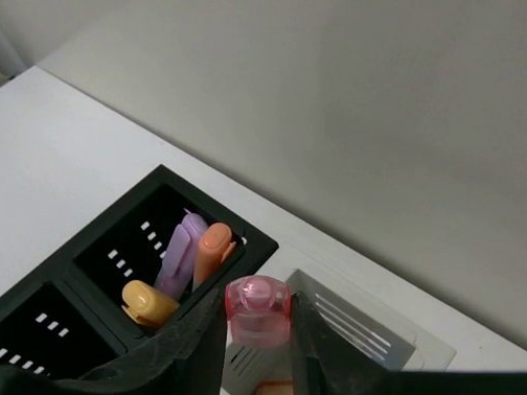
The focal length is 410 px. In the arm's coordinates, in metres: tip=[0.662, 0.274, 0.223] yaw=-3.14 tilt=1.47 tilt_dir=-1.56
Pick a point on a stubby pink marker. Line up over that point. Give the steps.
Stubby pink marker: pixel (256, 298)
Where the gripper would land: (257, 300)
Offset right in the image ≈ 0.001 m
Offset up in the image ≈ -0.004 m
Image right, in the arm's axes = (cos(yaw), sin(yaw)) = (cos(-3.14), sin(-3.14)) = (-1.000, -0.002)
Image up, in the arm's axes = (-sin(yaw), cos(yaw)) = (0.002, -1.000)
Move = offset right * image right + offset up * image up = 0.001 * (-1.000, -0.002) + (-0.004) * (0.002, -1.000) = (-0.001, 0.004) m
Target = tip + move = (0.662, 0.274) + (-0.001, 0.004) = (0.661, 0.278) m
Distance to move = sqrt((-0.001)^2 + 0.004^2) = 0.004 m
Lined up before moving (within 0.02 m)? 0.004 < 0.02, so yes
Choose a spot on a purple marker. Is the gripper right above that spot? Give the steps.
Purple marker: pixel (175, 276)
Where the gripper would land: (257, 300)
Offset right in the image ≈ -0.067 m
Offset up in the image ≈ 0.068 m
Image right, in the arm's axes = (cos(yaw), sin(yaw)) = (cos(-3.14), sin(-3.14)) = (-1.000, -0.002)
Image up, in the arm's axes = (-sin(yaw), cos(yaw)) = (0.002, -1.000)
Move = offset right * image right + offset up * image up = -0.067 * (-1.000, -0.002) + 0.068 * (0.002, -1.000) = (0.067, -0.068) m
Target = tip + move = (0.662, 0.274) + (0.067, -0.068) = (0.729, 0.206) m
Distance to move = sqrt(0.067^2 + (-0.068)^2) = 0.095 m
Lined up (within 0.02 m)? 0.095 >= 0.02, so no
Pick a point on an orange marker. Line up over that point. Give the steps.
Orange marker: pixel (214, 246)
Where the gripper would land: (257, 300)
Offset right in the image ≈ -0.032 m
Offset up in the image ≈ 0.062 m
Image right, in the arm's axes = (cos(yaw), sin(yaw)) = (cos(-3.14), sin(-3.14)) = (-1.000, -0.002)
Image up, in the arm's axes = (-sin(yaw), cos(yaw)) = (0.002, -1.000)
Move = offset right * image right + offset up * image up = -0.032 * (-1.000, -0.002) + 0.062 * (0.002, -1.000) = (0.032, -0.062) m
Target = tip + move = (0.662, 0.274) + (0.032, -0.062) = (0.694, 0.212) m
Distance to move = sqrt(0.032^2 + (-0.062)^2) = 0.070 m
Lined up before moving (within 0.02 m)? 0.070 >= 0.02, so no
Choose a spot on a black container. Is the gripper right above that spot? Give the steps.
Black container: pixel (59, 324)
Where the gripper would land: (257, 300)
Offset right in the image ≈ -0.143 m
Offset up in the image ≈ 0.038 m, ignoring height (the point only appears below the landing spot because of the viewpoint)
Image right, in the arm's axes = (cos(yaw), sin(yaw)) = (cos(-3.14), sin(-3.14)) = (-1.000, -0.002)
Image up, in the arm's axes = (-sin(yaw), cos(yaw)) = (0.002, -1.000)
Move = offset right * image right + offset up * image up = -0.143 * (-1.000, -0.002) + 0.038 * (0.002, -1.000) = (0.143, -0.038) m
Target = tip + move = (0.662, 0.274) + (0.143, -0.038) = (0.805, 0.236) m
Distance to move = sqrt(0.143^2 + (-0.038)^2) = 0.148 m
Lined up (within 0.02 m)? 0.148 >= 0.02, so no
